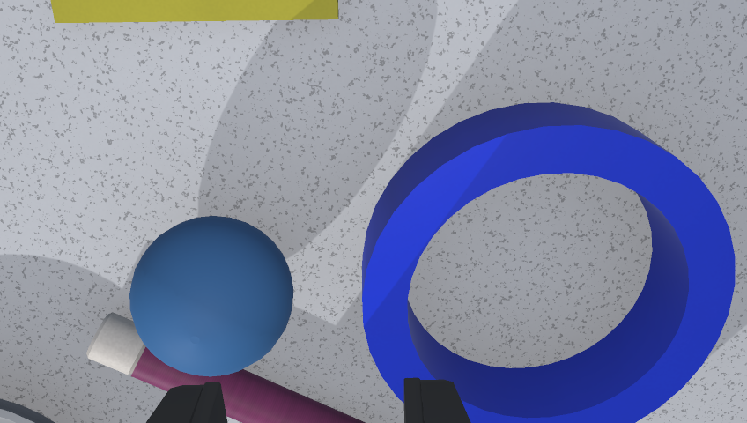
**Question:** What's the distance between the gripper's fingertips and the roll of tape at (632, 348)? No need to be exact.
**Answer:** ~14 centimeters

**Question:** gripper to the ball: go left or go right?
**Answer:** Left

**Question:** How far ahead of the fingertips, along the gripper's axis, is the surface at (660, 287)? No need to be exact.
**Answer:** ~10 centimeters

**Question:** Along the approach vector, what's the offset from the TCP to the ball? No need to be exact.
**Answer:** ~6 centimeters

